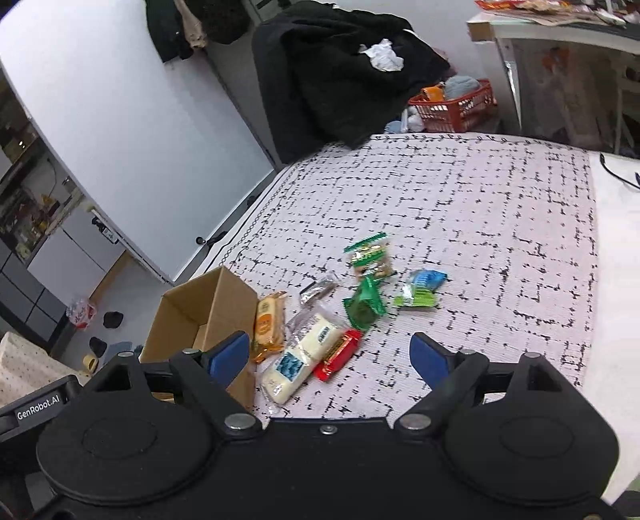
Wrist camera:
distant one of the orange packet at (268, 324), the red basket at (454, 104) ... the red basket
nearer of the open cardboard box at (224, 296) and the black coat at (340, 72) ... the open cardboard box
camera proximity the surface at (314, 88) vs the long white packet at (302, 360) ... the long white packet at (302, 360)
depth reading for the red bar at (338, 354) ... 12.4 inches
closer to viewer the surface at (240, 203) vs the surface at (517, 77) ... the surface at (517, 77)
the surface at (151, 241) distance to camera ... 50.8 inches
